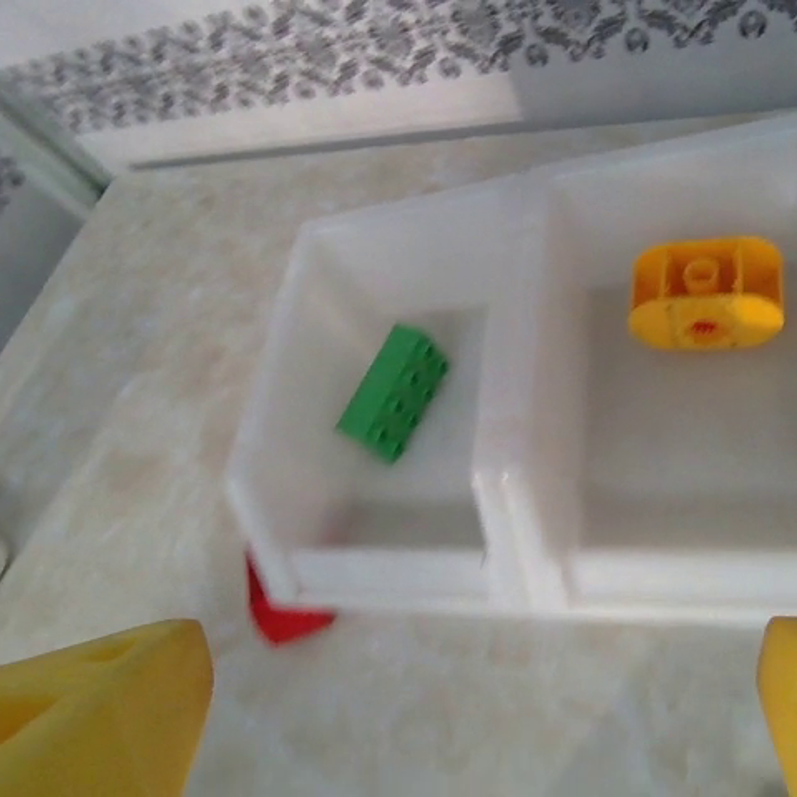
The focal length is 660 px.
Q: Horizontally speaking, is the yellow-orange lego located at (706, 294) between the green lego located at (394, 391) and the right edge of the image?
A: yes
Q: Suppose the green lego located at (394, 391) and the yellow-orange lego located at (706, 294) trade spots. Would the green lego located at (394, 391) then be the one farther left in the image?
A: no
